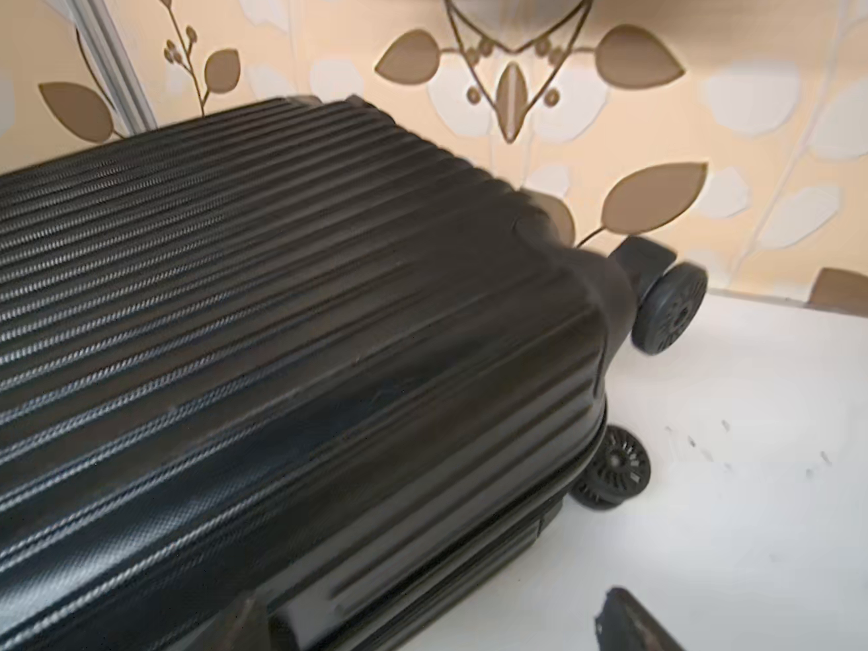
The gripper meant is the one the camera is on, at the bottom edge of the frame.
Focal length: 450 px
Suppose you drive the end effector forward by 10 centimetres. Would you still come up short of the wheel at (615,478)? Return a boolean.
true

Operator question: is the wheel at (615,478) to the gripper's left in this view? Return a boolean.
false

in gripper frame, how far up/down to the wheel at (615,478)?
13.4 centimetres down

